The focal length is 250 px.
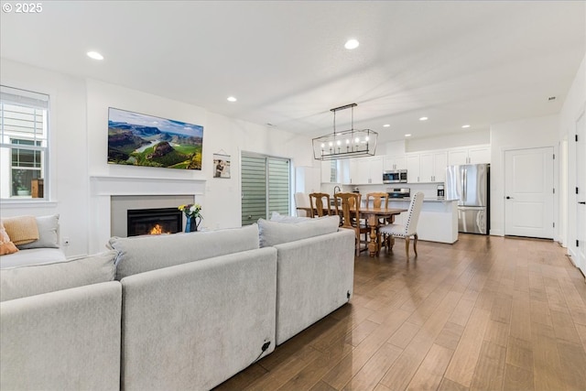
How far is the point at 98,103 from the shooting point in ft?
12.0

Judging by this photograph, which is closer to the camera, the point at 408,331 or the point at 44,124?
the point at 408,331

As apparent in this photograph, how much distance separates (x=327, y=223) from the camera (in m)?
2.33

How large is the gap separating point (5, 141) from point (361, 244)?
18.4ft

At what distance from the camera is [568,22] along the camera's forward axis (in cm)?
238

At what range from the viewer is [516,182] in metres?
5.70

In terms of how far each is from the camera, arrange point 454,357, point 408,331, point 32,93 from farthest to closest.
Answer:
point 32,93 > point 408,331 > point 454,357

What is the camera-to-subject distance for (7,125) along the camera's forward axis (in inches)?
126

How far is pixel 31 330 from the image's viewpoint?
88cm

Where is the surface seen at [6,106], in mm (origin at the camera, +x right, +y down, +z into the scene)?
(-3601, -1118, 3168)

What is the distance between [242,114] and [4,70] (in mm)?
3269

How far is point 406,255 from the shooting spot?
4.02m

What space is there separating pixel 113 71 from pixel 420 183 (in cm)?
742

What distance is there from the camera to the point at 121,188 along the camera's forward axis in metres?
3.85

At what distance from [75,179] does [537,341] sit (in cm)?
531

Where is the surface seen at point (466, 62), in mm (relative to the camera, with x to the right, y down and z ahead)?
(2134, -1633, 3096)

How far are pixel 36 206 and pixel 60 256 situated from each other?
53.0 inches

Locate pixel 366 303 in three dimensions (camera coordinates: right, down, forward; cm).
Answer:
(72, 105, 244)

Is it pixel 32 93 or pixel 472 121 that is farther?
pixel 472 121

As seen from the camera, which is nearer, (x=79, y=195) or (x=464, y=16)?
(x=464, y=16)

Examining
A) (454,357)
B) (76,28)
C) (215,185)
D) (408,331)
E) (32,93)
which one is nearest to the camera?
(454,357)

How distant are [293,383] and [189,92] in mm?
4209

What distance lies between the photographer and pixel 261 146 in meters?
6.03
